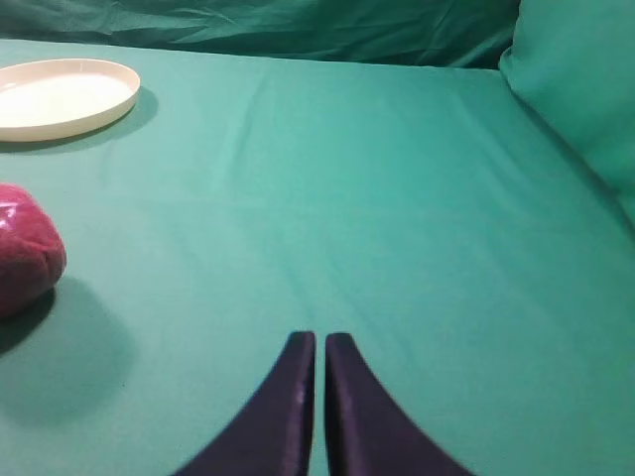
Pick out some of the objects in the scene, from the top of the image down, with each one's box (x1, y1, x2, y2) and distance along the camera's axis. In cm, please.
beige plate: [0, 59, 141, 142], 53.7 cm
red apple: [0, 183, 66, 320], 27.3 cm

